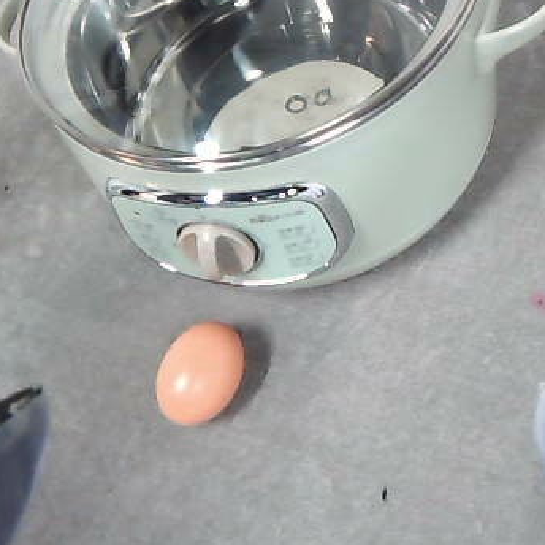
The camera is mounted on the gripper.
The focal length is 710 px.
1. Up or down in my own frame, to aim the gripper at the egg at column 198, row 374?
In the end effector's frame, the vertical direction toward the egg at column 198, row 374 is down.
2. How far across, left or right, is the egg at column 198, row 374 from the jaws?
About 5.7 centimetres to the left.
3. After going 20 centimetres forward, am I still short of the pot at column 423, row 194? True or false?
true
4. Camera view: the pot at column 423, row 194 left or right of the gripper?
From what I can see, right.
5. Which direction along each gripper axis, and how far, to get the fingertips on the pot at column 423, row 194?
Shift 5.9 centimetres to the right, 2.4 centimetres down and 23.8 centimetres forward.
